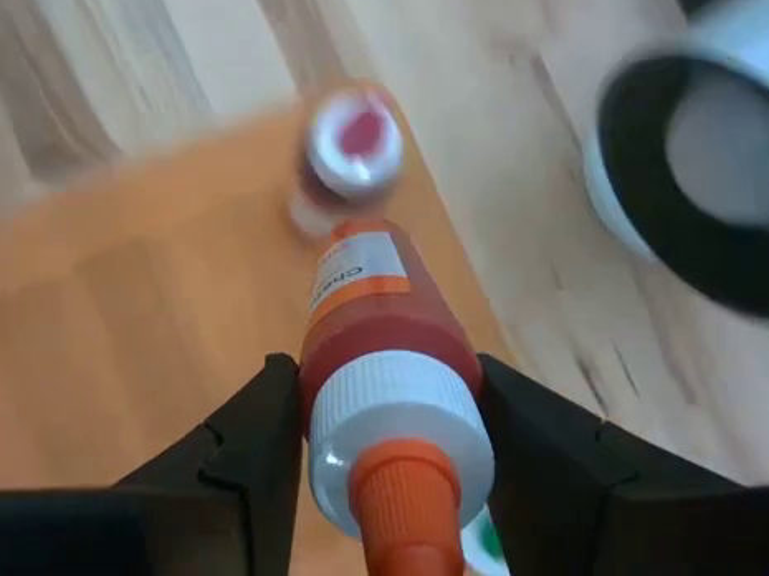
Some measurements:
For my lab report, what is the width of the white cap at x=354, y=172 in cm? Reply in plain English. I'd say 2.9 centimetres.
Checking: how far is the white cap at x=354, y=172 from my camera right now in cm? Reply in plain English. 16.8 centimetres or so.
